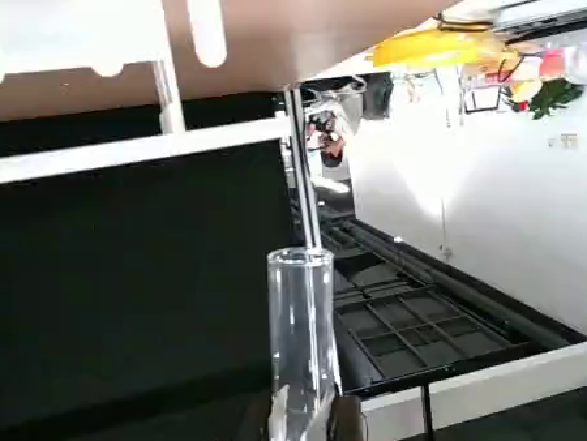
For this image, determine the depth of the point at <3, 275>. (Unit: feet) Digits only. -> 4.1
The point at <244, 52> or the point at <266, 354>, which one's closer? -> point at <244, 52>
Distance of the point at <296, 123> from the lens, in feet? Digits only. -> 4.2
